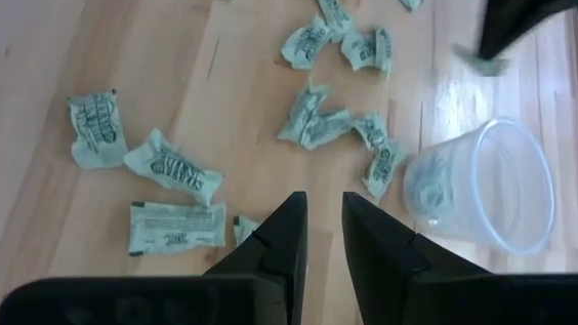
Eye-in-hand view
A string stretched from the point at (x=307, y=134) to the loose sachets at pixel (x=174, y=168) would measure 10.4cm.
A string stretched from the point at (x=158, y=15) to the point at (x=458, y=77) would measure 31.6cm.
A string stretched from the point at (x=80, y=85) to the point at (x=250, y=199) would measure 12.7cm.
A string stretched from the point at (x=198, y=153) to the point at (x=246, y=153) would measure 3.4cm.
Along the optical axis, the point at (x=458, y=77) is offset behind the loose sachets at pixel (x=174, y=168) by 15.9cm.
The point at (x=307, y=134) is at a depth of 26.3cm.
